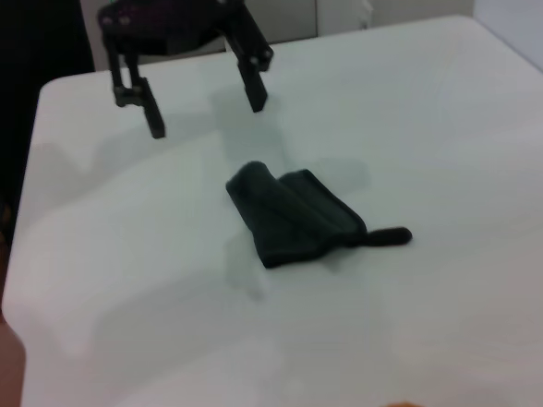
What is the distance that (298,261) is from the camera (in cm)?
46.0

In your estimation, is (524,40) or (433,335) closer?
(433,335)

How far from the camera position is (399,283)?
0.44m

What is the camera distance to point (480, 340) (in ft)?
1.29

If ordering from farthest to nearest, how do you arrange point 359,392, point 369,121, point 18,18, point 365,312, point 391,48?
point 18,18 > point 391,48 > point 369,121 > point 365,312 > point 359,392

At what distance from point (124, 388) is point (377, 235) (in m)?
0.23

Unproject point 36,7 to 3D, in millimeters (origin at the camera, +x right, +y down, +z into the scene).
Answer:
(-468, -390, 1139)

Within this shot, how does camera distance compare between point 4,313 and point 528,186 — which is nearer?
point 4,313

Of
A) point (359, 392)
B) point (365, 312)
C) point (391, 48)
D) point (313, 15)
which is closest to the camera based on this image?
point (359, 392)

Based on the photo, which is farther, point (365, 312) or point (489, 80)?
point (489, 80)

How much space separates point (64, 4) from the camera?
3.936 ft

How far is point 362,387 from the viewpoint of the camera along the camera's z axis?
0.37 metres

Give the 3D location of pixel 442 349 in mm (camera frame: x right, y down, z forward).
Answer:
(120, 102, 390)

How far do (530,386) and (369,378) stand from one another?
4.08 inches

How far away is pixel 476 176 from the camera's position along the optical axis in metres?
0.53

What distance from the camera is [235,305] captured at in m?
0.43

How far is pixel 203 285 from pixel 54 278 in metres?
0.12

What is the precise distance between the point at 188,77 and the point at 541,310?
48.7 cm

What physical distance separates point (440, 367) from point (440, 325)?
3.5 cm

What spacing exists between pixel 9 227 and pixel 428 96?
1227 millimetres

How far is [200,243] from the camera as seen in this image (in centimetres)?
48.5

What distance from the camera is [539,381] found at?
366 millimetres

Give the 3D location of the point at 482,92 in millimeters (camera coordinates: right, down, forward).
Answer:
(240, -126, 635)
